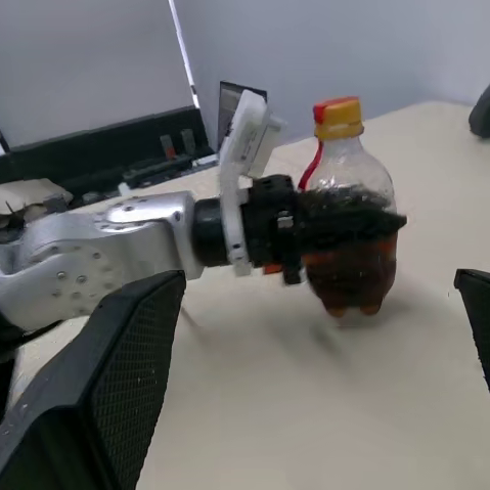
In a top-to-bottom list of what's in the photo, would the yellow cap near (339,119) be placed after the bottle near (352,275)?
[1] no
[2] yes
[1]
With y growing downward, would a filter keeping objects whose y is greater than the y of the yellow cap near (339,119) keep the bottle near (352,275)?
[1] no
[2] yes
[2]
